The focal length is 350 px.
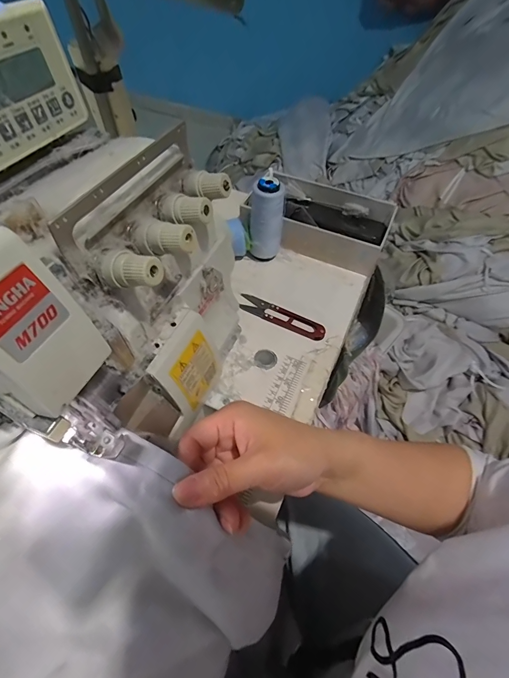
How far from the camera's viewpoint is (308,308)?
0.455 metres

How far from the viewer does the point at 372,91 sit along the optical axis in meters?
1.558

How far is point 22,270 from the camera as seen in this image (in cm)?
15.2

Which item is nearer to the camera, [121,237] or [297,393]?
[121,237]

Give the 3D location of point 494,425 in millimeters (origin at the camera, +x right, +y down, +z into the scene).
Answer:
(753, 271, 1088)

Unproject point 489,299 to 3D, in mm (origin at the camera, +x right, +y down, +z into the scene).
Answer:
(817, -138, 1206)

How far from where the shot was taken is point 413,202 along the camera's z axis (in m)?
1.361

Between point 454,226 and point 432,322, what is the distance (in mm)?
361

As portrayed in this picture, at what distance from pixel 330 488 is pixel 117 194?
26.7cm

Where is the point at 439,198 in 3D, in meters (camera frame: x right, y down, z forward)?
(0.701, -0.533, 1.316)

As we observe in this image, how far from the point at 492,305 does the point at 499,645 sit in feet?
4.089

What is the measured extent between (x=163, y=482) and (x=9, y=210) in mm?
183

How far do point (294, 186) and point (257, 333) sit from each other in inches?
10.38

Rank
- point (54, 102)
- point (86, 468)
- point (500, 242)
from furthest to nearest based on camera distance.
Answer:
point (500, 242) > point (54, 102) > point (86, 468)

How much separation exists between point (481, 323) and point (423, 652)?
49.18 inches

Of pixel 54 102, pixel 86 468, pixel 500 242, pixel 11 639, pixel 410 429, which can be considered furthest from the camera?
pixel 500 242

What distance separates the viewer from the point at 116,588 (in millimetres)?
196

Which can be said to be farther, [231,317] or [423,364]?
[423,364]

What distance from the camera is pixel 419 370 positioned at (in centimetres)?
116.0

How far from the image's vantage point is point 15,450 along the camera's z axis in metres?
0.212

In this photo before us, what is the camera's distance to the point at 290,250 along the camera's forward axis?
20.20 inches

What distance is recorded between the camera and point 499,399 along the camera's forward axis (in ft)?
3.653

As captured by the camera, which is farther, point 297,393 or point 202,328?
point 297,393
